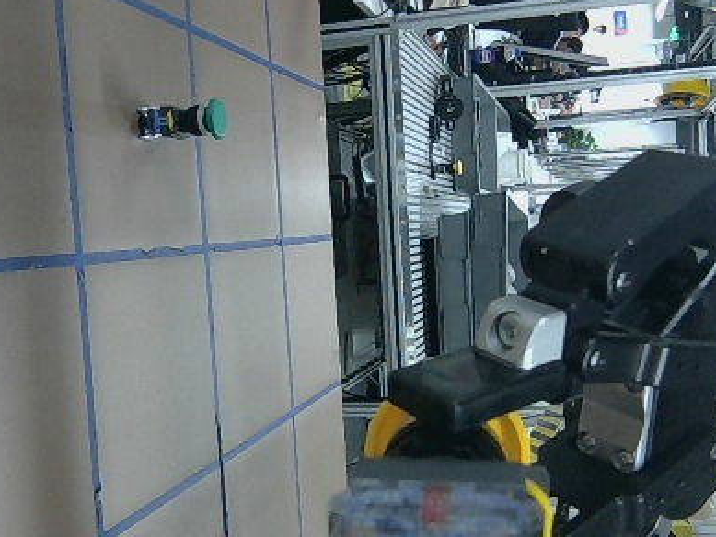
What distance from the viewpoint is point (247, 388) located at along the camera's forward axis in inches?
40.87

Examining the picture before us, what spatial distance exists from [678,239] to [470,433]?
0.250ft

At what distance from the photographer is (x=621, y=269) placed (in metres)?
0.201

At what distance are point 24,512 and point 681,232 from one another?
1.859 ft

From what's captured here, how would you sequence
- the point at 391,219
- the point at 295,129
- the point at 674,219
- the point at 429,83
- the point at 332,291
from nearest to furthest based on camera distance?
1. the point at 674,219
2. the point at 295,129
3. the point at 332,291
4. the point at 391,219
5. the point at 429,83

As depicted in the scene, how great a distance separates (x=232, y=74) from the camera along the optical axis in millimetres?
1044

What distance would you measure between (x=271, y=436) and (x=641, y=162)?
931 millimetres

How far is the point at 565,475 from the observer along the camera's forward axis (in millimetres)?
234

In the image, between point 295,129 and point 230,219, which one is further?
point 295,129

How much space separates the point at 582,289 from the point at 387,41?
186.9 cm

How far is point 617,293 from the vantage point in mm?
202

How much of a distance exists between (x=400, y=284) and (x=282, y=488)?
0.886 meters

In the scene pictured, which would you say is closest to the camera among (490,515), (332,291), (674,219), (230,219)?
(490,515)

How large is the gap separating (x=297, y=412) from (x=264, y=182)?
331mm

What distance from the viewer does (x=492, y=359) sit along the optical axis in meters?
0.202

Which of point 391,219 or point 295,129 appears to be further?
point 391,219

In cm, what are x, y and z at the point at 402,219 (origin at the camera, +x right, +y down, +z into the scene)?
(10.2, -11.3, 197.6)

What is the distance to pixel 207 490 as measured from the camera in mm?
921

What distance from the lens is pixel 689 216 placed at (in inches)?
8.53

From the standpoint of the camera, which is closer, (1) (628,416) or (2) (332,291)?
(1) (628,416)

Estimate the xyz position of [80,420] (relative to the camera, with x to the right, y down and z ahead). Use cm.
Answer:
(-23.1, 12.6, 70.7)

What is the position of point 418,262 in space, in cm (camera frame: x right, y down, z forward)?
(14.9, -1.6, 209.8)

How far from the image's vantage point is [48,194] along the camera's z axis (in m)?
0.680
